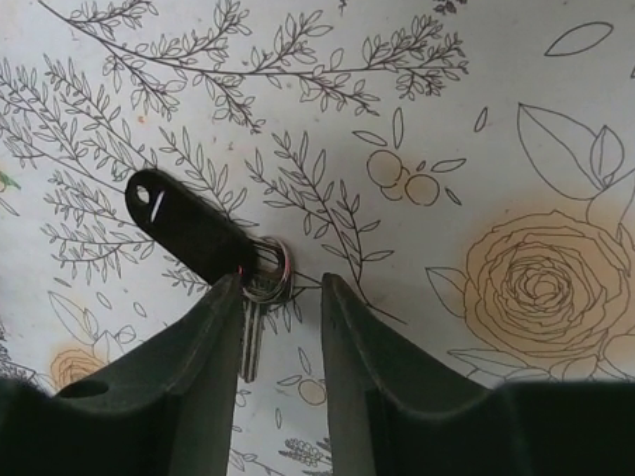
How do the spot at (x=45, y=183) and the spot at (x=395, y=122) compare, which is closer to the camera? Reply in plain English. Of the spot at (x=45, y=183) and the spot at (x=395, y=122), nearest the camera position is the spot at (x=395, y=122).
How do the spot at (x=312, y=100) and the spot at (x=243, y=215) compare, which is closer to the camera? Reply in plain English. Of the spot at (x=312, y=100) and the spot at (x=243, y=215), nearest the camera position is the spot at (x=312, y=100).
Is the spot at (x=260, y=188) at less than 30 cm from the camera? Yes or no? yes
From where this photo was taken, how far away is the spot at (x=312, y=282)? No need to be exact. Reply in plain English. Looking through the camera, the spot at (x=312, y=282) is about 16 cm away.
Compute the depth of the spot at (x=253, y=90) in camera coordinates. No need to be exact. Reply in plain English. The z-distance from the camera to the spot at (x=253, y=90) is 14 cm.
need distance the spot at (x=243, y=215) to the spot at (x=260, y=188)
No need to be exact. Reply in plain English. The actual distance between the spot at (x=243, y=215) and the spot at (x=260, y=188) is close to 1 cm.
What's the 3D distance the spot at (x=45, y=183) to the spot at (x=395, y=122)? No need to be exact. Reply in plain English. The spot at (x=45, y=183) and the spot at (x=395, y=122) are 12 cm apart.
